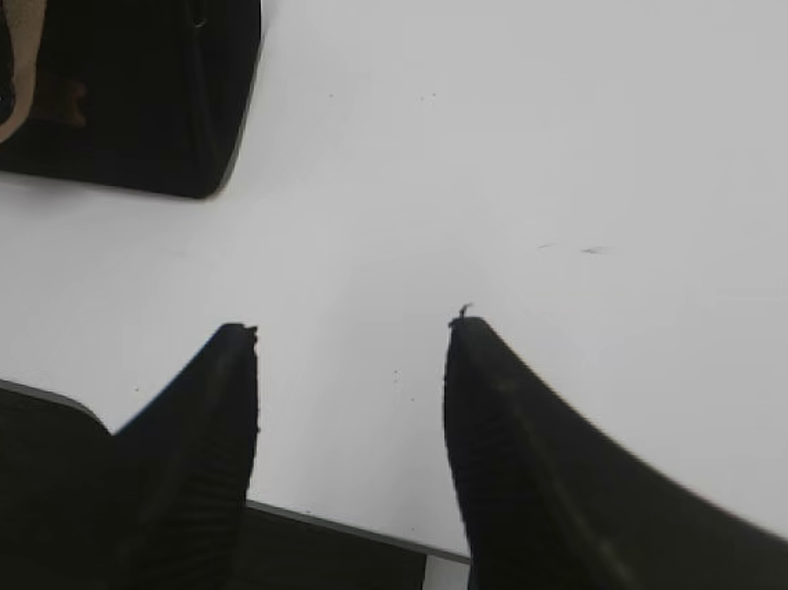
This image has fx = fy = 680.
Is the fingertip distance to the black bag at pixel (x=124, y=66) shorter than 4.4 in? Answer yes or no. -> No
